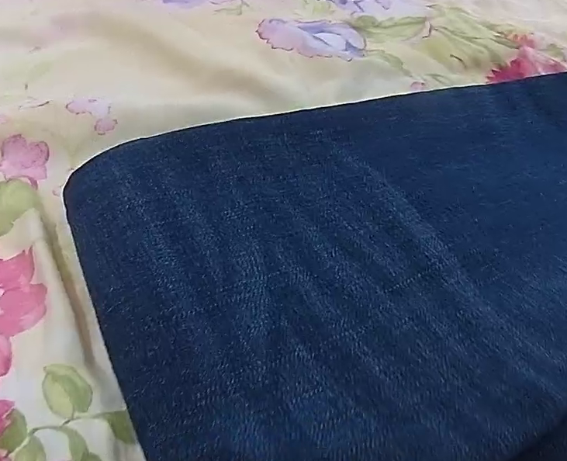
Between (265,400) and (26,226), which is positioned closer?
(265,400)

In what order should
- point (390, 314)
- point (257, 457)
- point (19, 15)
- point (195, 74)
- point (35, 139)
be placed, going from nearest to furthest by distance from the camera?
point (257, 457) < point (390, 314) < point (35, 139) < point (195, 74) < point (19, 15)

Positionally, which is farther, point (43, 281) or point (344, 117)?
point (344, 117)

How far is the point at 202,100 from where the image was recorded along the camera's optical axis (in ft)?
1.066

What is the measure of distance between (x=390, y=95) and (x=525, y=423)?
20.9 centimetres

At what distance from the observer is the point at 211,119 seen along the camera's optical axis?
0.316 metres

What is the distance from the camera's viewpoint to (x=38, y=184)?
27.4 centimetres

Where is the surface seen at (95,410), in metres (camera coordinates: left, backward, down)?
(0.068, -0.194, 0.063)

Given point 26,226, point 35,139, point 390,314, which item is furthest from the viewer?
point 35,139

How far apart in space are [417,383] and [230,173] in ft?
0.418

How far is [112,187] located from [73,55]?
15.8 cm

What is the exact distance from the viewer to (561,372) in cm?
20.0

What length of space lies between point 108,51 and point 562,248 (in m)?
0.295

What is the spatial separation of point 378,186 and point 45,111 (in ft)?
0.615

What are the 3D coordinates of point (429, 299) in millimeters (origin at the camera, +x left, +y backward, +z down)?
(-58, -224, 26)

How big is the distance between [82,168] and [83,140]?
46 mm

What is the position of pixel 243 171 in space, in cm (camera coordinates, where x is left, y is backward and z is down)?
(1.8, -26.7, -2.7)

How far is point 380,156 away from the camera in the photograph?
0.945ft

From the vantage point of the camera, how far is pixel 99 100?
0.316 m

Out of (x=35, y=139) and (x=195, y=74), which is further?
(x=195, y=74)

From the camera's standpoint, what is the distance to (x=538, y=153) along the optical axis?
12.25 inches

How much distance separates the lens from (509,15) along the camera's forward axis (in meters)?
0.478

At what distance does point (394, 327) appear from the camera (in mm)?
213
